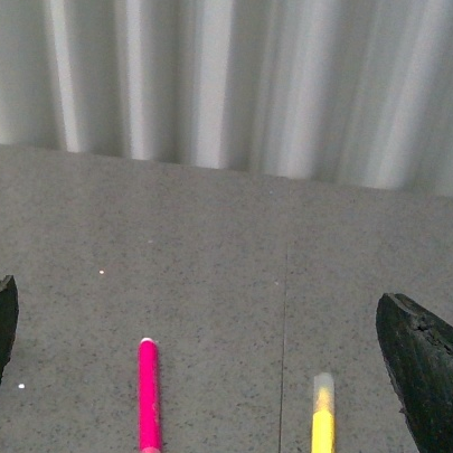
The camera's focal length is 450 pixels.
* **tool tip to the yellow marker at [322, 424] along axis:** 0.121 meters.
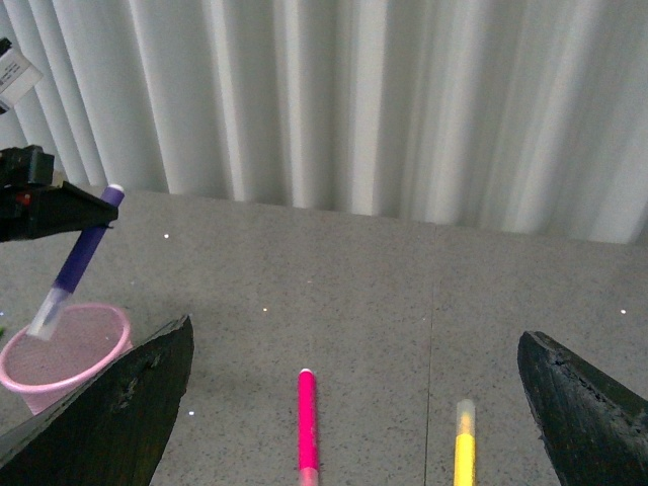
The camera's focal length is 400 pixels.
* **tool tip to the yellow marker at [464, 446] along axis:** 0.124 meters.
